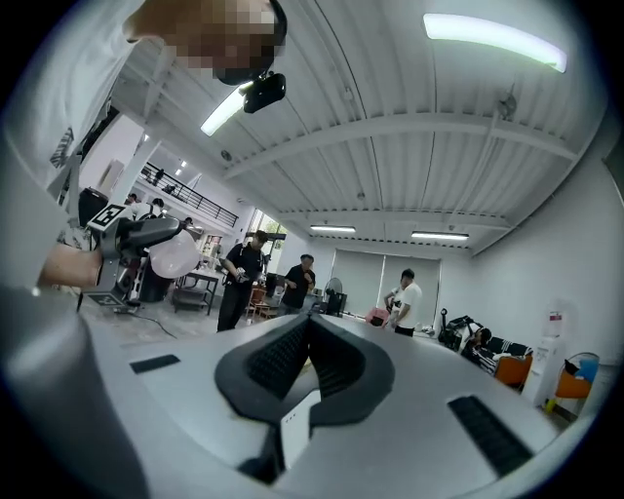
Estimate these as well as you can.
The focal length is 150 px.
The surface at (413, 240) lies at roughly 3.58 m from the camera.
Relative to the camera, the surface at (326, 178) sits at a depth of 2.35 m.
Taking depth into account, the surface at (413, 240) and the surface at (392, 151) are 2.93 m apart.
The camera sees the surface at (362, 285) at a depth of 4.26 m.
The distance from the surface at (362, 285) to the surface at (281, 189) is 3.47 m.
Relative to the camera, the surface at (219, 154) sits at a depth of 2.19 m.
The surface at (326, 178) and the surface at (445, 229) sit about 2.82 m from each other.
